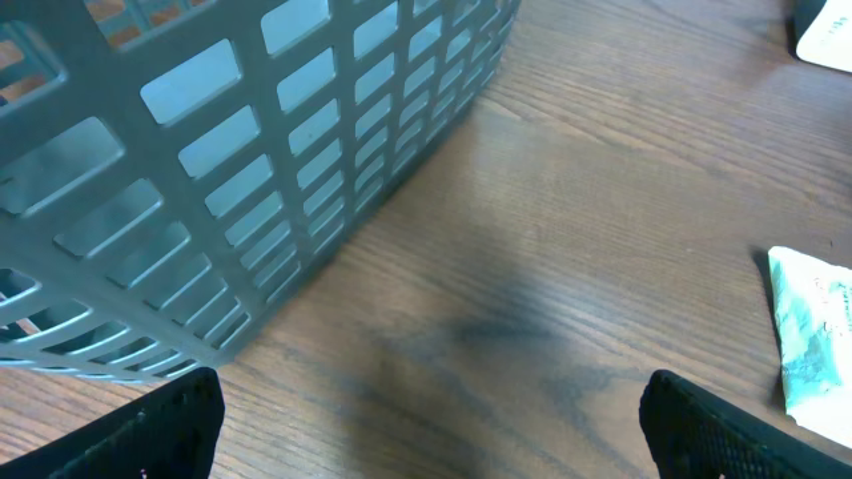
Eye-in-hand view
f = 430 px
Q1. Are the gripper fingertips closer than 160 millimeters to the grey basket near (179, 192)? Return a boolean.
A1. true

